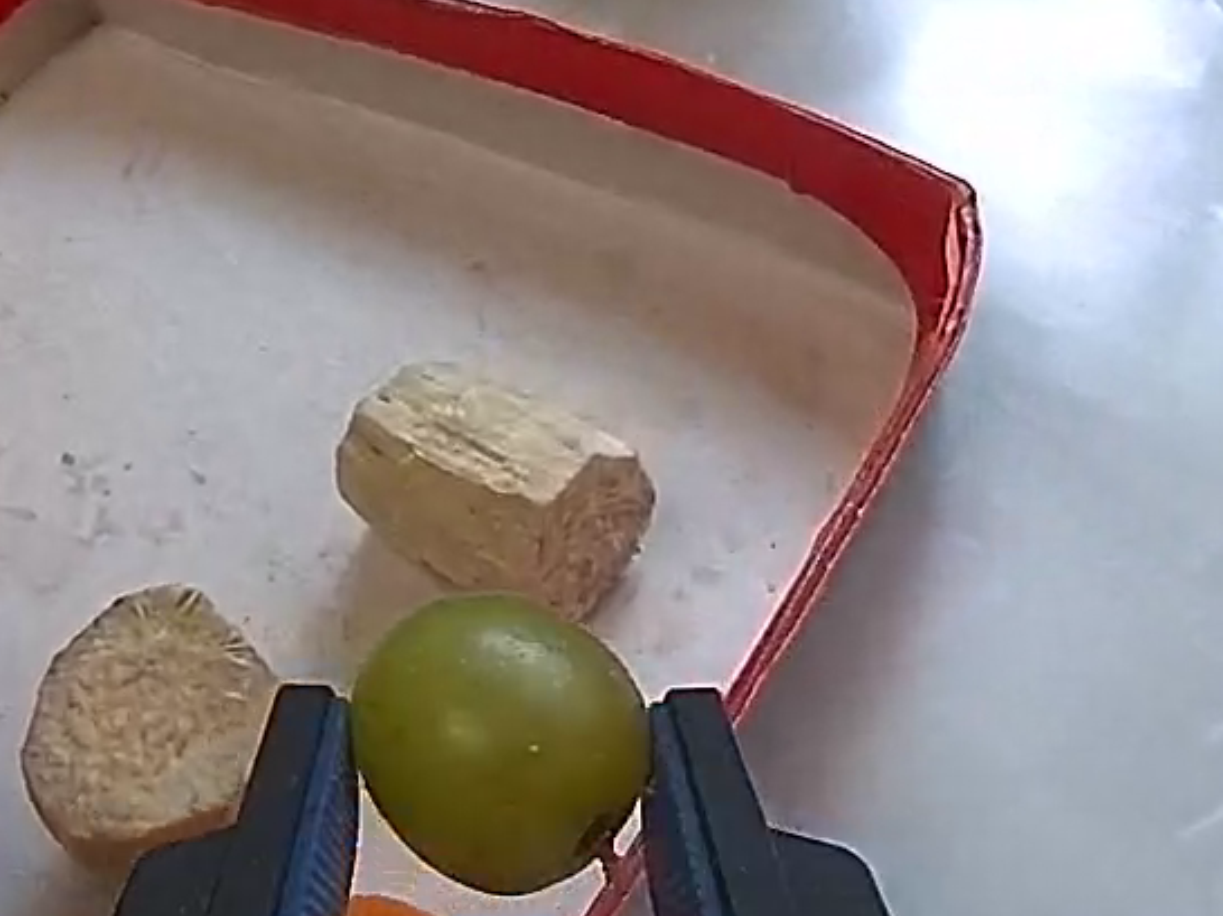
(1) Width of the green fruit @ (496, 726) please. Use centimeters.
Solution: 2.6 cm.
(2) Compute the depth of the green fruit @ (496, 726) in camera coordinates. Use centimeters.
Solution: 11.2 cm.
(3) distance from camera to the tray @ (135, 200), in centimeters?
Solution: 25.2 cm.
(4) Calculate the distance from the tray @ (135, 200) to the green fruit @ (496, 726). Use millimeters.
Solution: 167 mm.
